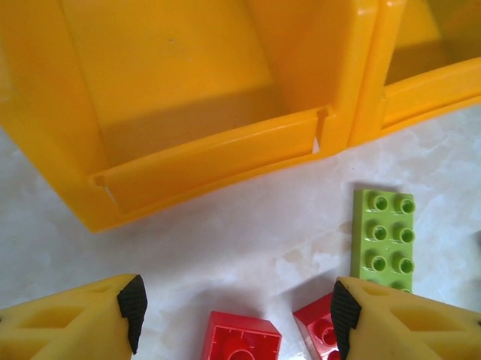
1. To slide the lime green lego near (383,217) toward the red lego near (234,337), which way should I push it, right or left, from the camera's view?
left
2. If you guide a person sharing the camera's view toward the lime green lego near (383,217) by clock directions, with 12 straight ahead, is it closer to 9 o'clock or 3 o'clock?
3 o'clock
